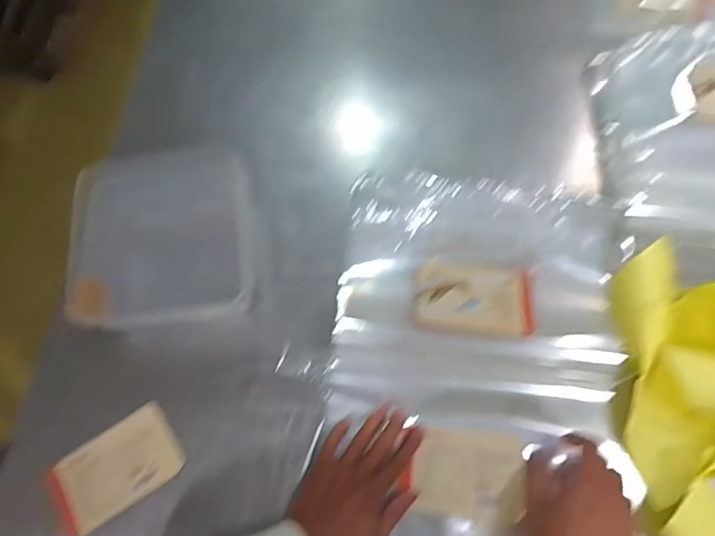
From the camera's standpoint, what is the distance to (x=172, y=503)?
53.8cm

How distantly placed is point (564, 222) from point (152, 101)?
1.948 feet

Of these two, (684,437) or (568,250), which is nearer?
(684,437)

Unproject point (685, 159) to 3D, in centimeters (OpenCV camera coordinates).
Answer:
(43.0, -14.3, 65.3)

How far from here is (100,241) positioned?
1.956 feet

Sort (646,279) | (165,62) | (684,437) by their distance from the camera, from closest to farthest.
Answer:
(684,437)
(646,279)
(165,62)

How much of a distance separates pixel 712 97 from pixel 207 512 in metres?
0.789

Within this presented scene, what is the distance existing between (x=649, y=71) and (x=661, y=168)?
0.464ft

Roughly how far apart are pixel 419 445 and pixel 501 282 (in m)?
0.210

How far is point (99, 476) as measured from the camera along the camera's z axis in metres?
0.550

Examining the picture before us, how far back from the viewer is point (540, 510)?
49.9 centimetres

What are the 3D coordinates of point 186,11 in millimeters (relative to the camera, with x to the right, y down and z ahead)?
(-280, -421, 815)

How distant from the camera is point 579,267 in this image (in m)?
0.610

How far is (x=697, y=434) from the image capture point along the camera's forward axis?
50.2 cm

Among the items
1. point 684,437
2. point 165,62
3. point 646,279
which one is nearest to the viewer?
point 684,437

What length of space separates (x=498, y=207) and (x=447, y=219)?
2.51 inches

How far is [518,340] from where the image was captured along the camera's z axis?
0.542 meters

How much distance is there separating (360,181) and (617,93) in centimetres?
37.7

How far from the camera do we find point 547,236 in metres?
0.612

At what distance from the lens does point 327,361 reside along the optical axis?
0.581 meters

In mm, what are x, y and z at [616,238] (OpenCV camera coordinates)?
(315, -36, 606)

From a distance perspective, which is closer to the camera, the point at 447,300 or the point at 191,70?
the point at 447,300

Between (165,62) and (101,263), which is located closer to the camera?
(101,263)
